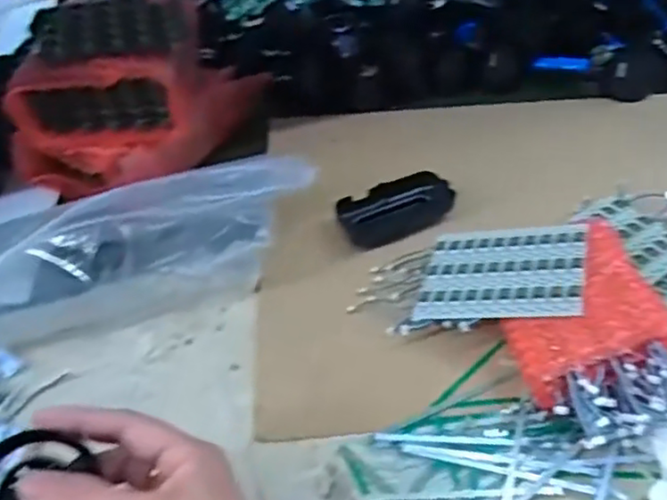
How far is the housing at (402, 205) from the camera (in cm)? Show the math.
Opposite edges: (344, 230), (452, 188)
True size: about 10.9 cm
Apparent size = sqrt((452 - 344)^2 + (230 - 188)^2) = 116 px
Focal length: about 660 px
Distance from the camera = focal length * true size / apparent size = 660 * 10.9 / 116 = 62.0 cm
